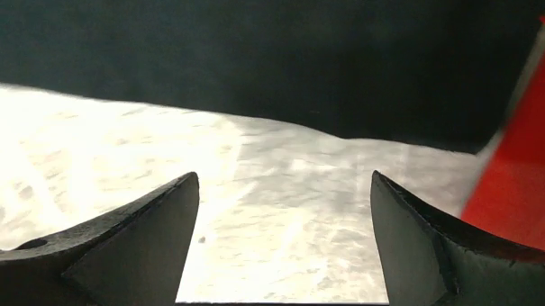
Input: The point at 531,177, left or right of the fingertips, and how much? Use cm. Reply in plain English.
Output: Should be 10.6 centimeters to the right.
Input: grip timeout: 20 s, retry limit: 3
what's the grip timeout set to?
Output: 20 s
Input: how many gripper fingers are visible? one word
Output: Two
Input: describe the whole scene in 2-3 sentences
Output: Two dark gripper fingers reach in from the lower left and lower right, with nothing held between them. Below them is a bright, mottled off-white surface, and a plain dark area fills the top of the view. Part of a red object with a pale edge is cut off at the right side.
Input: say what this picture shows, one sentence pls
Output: A close-up from a gripper camera, with two black fingers over a pale mottled surface, a dark area behind and something red at the right edge.
